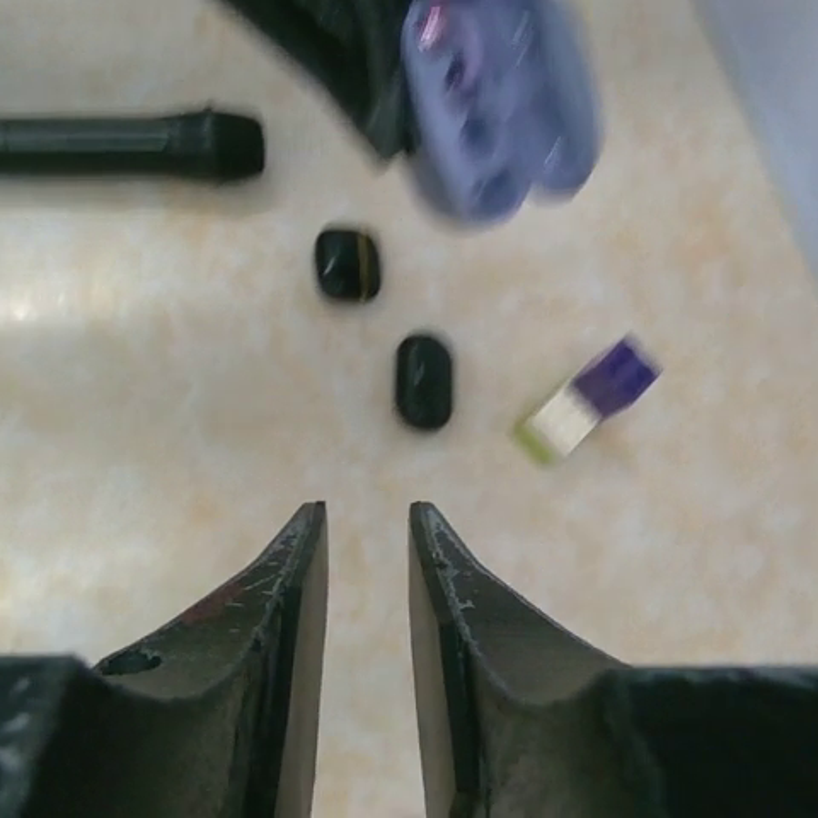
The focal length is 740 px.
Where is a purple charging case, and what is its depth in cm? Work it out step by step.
Location: (496, 67)
Edges: (417, 115), (595, 96)
Size in pixels = sqrt((595 - 417)**2 + (115 - 96)**2) = 179 px
Real size ~ 4.7 cm
Distance = focal length * real size / size in pixels = 740 * 4.7 / 179 = 19.4 cm
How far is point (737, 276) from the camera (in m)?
0.590
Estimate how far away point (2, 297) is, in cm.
42.9
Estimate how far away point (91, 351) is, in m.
0.434
